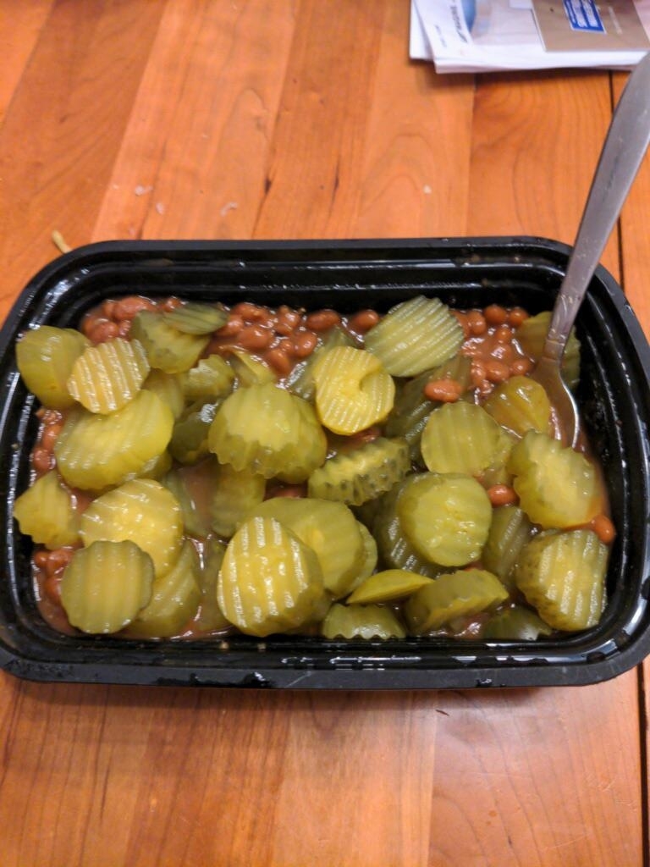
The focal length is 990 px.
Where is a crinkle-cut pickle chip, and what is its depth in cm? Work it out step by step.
Position in the image: (268, 579)
Edge pixels: (254, 517), (282, 631)
Size in pixels = √((282 − 254)² + (631 − 517)²) = 117 px
Actual size ≈ 3.5 cm
Depth = focal length × actual size / size in pixels = 990 × 3.5 / 117 = 29.6 cm
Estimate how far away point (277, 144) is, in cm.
42.7
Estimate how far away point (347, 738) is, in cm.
31.7
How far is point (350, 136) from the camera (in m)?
0.428
